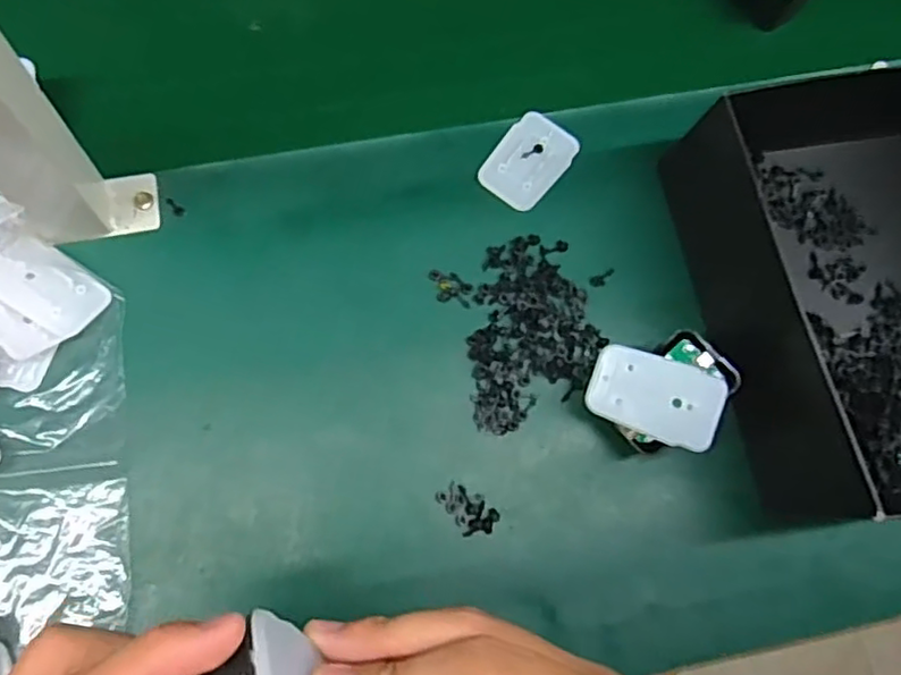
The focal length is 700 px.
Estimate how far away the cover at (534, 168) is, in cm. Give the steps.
Opposite edges: (556, 124), (500, 200)
Actual span: about 6.3 cm
Span in pixels = sqrt((556 - 500)^2 + (200 - 124)^2) = 94 px
Depth = focal length * actual span / span in pixels = 700 * 6.3 / 94 = 46.9 cm
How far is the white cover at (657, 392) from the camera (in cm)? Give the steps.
Opposite edges: (591, 375), (721, 418)
Actual span: about 7.7 cm
Span in pixels = sqrt((721 - 591)^2 + (418 - 375)^2) = 137 px
Depth = focal length * actual span / span in pixels = 700 * 7.7 / 137 = 39.3 cm
